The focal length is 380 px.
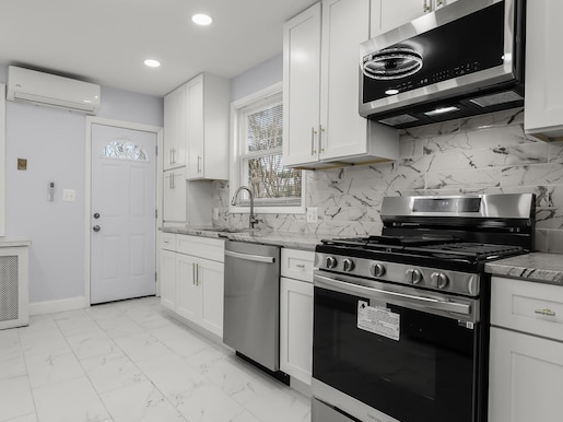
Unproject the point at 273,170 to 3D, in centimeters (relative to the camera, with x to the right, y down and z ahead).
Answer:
(-8, -39, 359)

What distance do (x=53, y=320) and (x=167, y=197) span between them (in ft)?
5.82

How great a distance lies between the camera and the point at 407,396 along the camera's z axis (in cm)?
151

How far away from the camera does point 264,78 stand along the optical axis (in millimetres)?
3610

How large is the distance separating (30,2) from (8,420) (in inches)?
103

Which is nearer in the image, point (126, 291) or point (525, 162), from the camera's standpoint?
point (525, 162)

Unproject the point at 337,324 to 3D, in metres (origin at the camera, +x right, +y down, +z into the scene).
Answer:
(0.27, 0.55, 1.81)

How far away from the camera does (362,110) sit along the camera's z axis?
214cm

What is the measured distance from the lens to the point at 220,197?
423 centimetres

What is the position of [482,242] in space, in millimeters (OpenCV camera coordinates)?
(994, 155, 1885)

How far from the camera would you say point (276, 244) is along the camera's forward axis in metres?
2.36

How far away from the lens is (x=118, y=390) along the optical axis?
227 cm

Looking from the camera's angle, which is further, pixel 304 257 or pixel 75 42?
pixel 75 42

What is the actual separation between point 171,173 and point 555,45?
384cm

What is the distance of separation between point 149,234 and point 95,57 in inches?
82.7

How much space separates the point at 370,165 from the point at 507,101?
3.14 ft

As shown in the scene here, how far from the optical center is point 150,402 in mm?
2132

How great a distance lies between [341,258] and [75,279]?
3.52 meters

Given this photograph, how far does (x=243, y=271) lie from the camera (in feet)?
8.54

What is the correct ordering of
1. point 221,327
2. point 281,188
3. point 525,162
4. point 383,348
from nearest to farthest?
1. point 383,348
2. point 525,162
3. point 221,327
4. point 281,188

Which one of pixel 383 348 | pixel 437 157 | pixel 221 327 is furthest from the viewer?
pixel 221 327

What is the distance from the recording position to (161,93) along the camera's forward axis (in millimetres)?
4606

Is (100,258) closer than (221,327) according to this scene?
No
